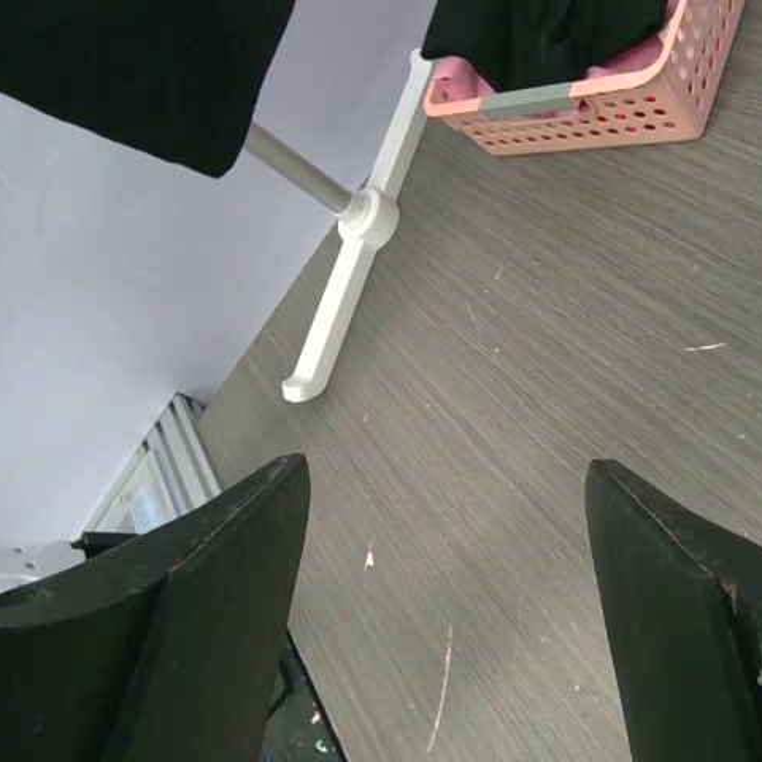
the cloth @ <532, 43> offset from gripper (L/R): right: 2.3 inches
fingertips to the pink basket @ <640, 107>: 15.0 inches
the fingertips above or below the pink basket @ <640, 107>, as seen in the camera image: below
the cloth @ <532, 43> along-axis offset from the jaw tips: 16.8 inches
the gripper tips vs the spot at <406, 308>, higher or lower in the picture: lower
